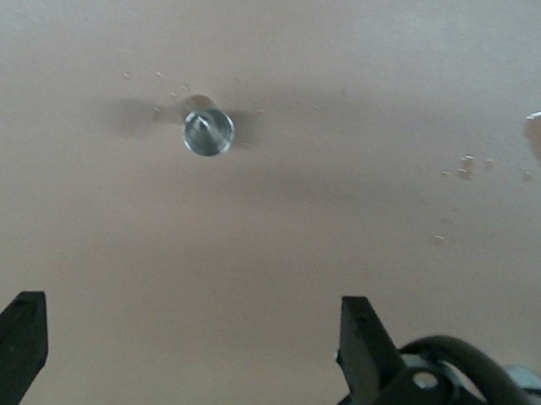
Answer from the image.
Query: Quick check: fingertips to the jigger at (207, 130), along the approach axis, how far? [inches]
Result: Roughly 12.9 inches.
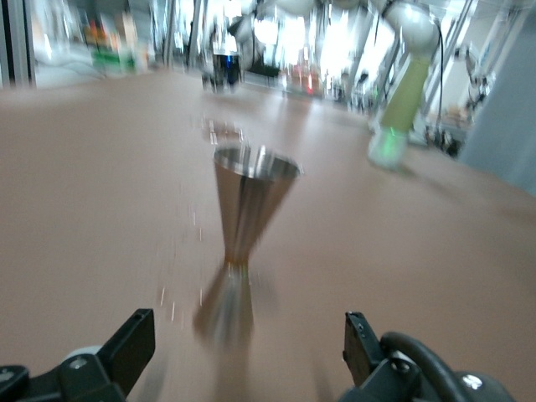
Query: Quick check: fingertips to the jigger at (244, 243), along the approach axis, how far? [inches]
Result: Roughly 2.8 inches.
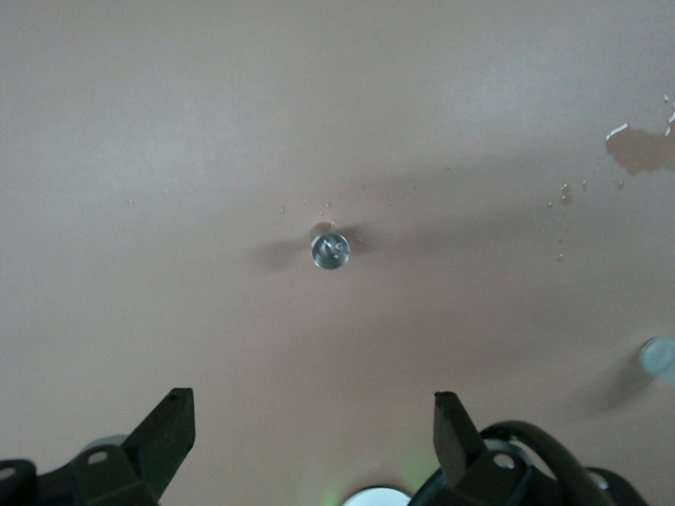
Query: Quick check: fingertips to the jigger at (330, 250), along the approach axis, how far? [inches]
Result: Roughly 13.9 inches.
